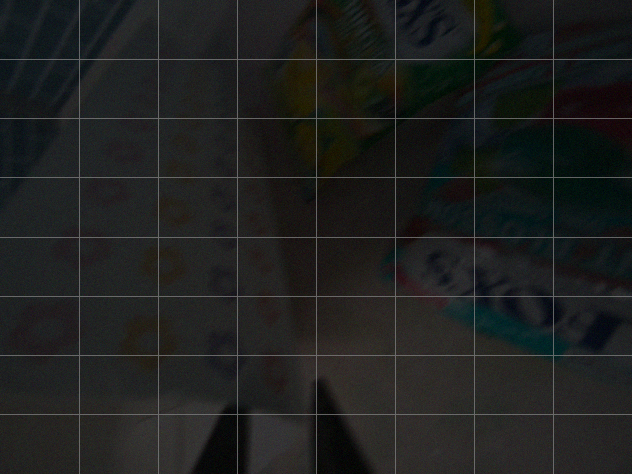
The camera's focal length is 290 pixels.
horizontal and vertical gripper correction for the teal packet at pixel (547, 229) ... 11.7 centimetres to the right / 3.3 centimetres up
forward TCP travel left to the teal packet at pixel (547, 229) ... 4.7 centimetres
